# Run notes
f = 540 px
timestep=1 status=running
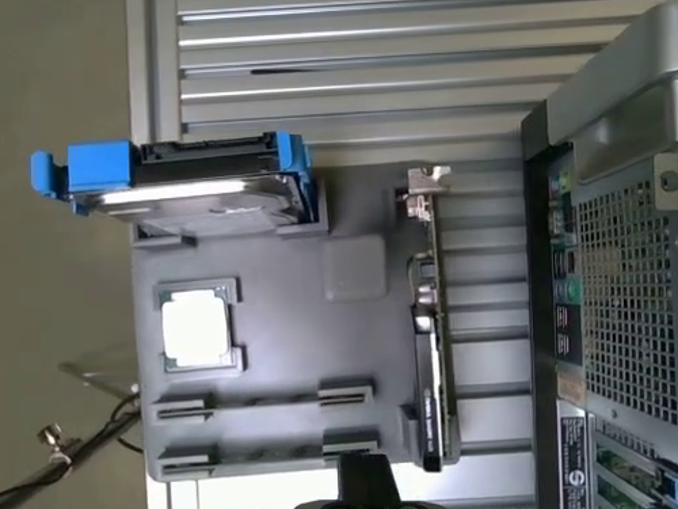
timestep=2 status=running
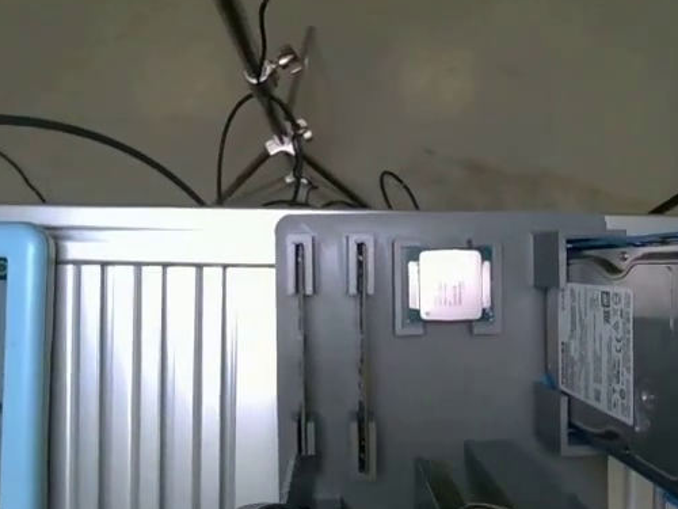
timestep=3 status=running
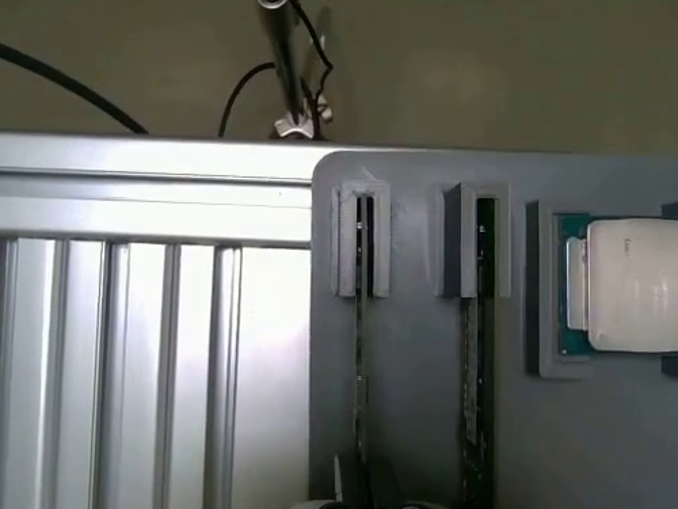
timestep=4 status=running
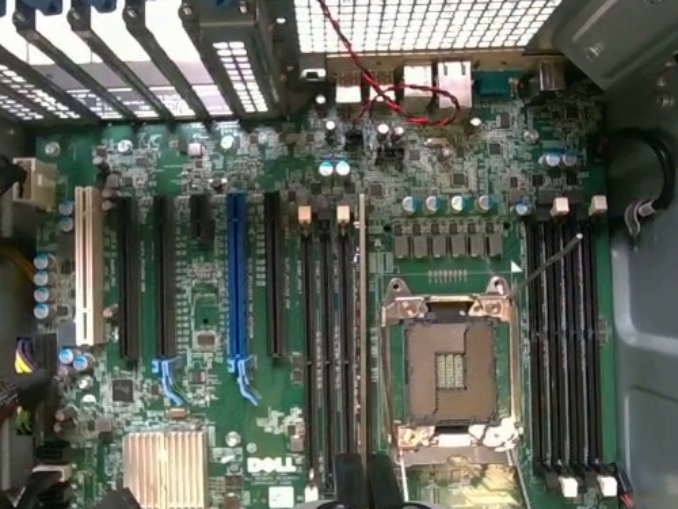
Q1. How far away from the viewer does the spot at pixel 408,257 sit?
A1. approximately 0.299 meters

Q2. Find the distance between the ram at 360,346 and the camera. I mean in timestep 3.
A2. approximately 0.175 meters

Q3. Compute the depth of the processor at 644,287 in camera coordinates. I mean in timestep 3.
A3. approximately 0.170 meters

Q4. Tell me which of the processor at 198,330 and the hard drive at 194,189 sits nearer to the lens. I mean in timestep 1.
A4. the hard drive

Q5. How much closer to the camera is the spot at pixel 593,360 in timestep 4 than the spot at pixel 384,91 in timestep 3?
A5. 0.767 meters

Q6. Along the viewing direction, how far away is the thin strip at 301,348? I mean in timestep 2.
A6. approximately 0.309 meters

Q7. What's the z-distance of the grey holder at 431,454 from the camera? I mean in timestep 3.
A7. approximately 0.176 meters

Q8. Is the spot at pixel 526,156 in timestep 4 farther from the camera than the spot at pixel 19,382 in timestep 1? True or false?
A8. false

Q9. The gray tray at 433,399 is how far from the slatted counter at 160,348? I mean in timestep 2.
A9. approximately 0.176 meters

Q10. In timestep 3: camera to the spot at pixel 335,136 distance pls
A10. approximately 1.049 meters

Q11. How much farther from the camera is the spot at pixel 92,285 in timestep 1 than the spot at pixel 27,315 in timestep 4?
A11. 0.921 meters

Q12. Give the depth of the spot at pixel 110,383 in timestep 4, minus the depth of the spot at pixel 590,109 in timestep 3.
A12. -0.783 meters

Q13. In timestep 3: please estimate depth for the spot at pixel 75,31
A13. approximately 1.054 meters

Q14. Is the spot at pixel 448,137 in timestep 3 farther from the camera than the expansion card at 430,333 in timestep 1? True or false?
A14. true

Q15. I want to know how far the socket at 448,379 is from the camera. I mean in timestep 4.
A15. approximately 0.294 meters

